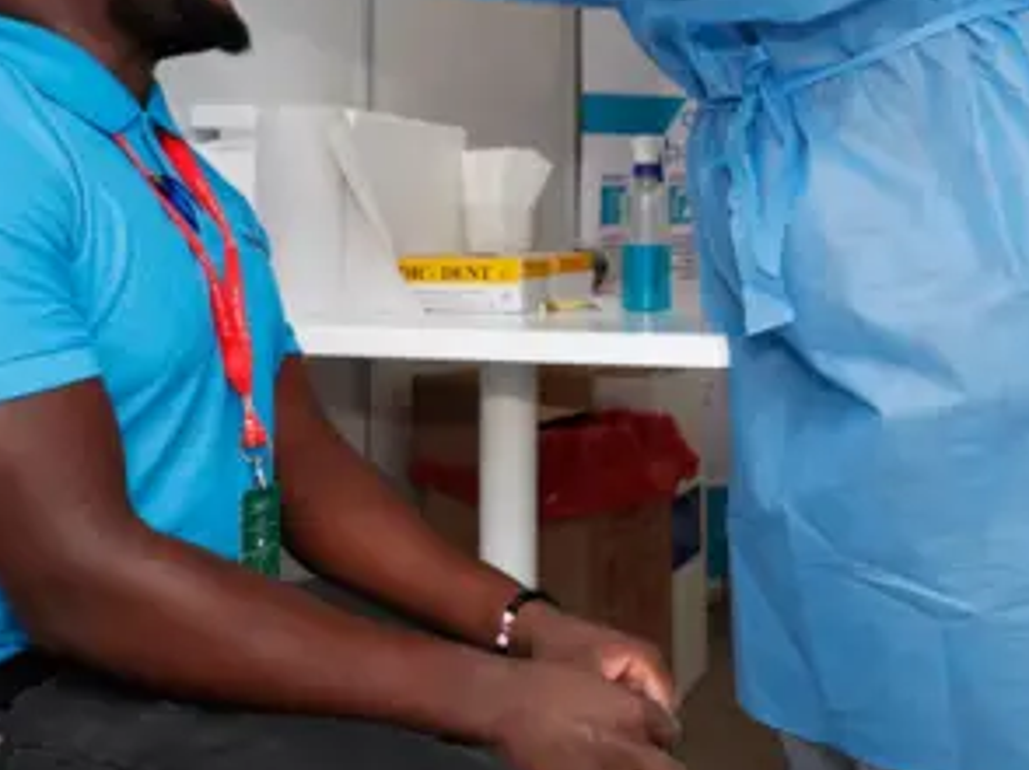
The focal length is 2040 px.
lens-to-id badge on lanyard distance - 176 cm
